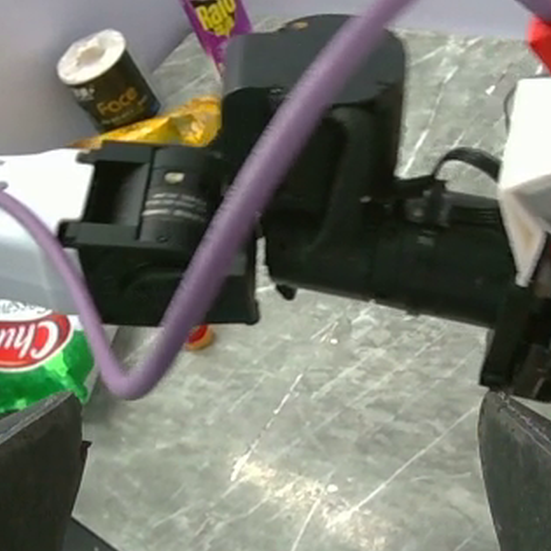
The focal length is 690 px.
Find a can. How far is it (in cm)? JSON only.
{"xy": [98, 67], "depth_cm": 85.8}
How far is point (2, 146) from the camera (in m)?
0.895
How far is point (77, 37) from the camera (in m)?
0.935
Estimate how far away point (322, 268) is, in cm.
30.0
